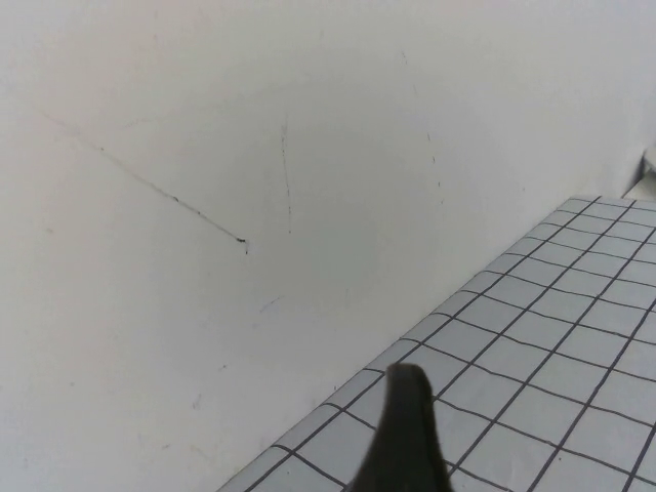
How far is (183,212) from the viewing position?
0.894 ft

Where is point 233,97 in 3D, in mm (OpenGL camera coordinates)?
(-43, 69, -278)

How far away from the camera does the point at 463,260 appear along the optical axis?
1.648 feet

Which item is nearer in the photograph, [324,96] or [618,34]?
[324,96]

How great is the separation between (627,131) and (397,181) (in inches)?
19.40

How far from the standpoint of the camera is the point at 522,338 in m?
0.441

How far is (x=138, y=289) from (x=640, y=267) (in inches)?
16.76

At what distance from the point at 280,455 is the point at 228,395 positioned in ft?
0.198

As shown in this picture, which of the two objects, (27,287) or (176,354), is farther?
(176,354)

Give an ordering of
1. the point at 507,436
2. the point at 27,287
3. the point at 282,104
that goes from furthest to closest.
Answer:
the point at 507,436, the point at 282,104, the point at 27,287

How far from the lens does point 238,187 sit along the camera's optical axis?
0.966 feet

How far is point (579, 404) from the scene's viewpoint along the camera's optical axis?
14.81 inches

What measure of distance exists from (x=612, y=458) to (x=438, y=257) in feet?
0.606

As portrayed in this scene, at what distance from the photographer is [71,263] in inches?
9.22

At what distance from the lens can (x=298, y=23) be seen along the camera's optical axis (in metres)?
0.297

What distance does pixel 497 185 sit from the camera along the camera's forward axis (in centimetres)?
51.7

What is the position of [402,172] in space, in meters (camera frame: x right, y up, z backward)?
(0.046, 0.051, -0.403)

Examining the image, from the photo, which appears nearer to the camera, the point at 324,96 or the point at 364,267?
the point at 324,96

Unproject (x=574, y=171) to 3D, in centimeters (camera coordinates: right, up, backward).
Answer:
(25.3, 8.3, -65.1)

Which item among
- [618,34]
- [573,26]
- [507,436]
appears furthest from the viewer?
[618,34]

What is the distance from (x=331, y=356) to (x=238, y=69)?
0.616ft

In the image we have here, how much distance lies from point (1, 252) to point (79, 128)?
0.051 m

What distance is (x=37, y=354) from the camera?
9.08 inches
